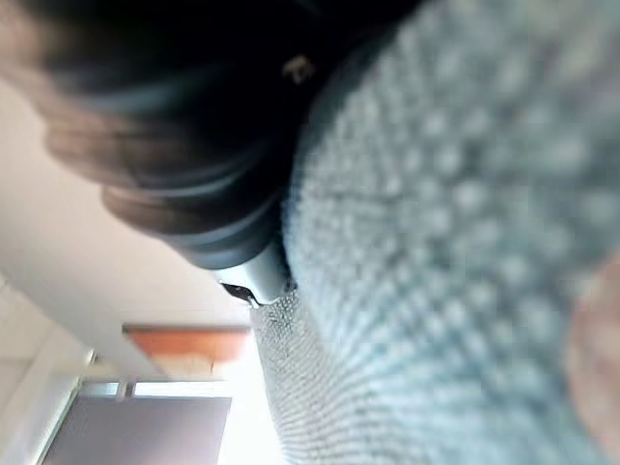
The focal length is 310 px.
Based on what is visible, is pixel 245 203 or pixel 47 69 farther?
pixel 245 203

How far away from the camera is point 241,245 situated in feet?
0.245

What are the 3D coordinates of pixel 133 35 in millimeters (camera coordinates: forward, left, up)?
(48, 27, 30)

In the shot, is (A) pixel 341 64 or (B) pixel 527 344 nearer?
(B) pixel 527 344

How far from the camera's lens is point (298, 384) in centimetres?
9.9

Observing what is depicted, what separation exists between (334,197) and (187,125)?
0.100ft

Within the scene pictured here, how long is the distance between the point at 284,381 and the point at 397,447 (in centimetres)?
4.8

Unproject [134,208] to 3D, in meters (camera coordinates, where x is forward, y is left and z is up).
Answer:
(0.065, 0.037, 0.005)

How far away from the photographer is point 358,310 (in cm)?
6.9

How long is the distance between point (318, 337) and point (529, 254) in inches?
2.29

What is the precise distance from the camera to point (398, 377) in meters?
0.062

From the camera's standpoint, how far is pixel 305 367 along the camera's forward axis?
0.311ft

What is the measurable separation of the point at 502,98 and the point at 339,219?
0.035 metres

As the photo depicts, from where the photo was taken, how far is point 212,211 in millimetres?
65

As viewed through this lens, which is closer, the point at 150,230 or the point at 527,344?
the point at 527,344

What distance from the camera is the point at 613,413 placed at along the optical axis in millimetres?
35

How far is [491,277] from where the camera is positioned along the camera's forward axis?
0.152 ft

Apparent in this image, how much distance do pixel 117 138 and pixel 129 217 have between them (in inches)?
0.69

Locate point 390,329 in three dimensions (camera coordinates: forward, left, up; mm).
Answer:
(63, -16, -20)

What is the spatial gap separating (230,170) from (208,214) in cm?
1.1

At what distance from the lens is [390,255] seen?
2.40 inches
